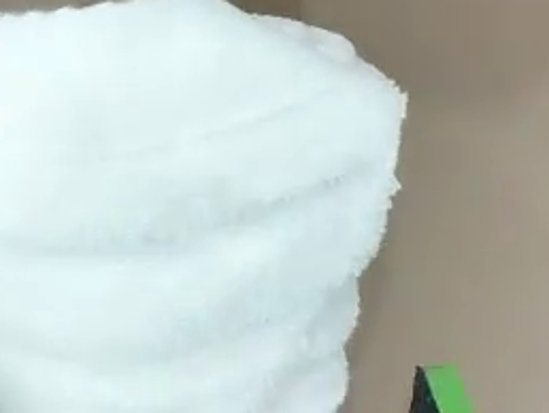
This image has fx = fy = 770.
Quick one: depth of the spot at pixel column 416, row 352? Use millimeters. 203 mm
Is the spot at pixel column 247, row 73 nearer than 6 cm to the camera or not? no
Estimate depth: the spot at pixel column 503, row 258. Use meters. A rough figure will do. 0.19 m
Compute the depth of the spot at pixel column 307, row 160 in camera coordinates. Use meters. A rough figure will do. 0.13 m
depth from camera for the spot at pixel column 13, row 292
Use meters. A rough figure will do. 0.12 m
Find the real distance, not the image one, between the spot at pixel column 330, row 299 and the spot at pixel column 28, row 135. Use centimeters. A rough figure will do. 6 cm
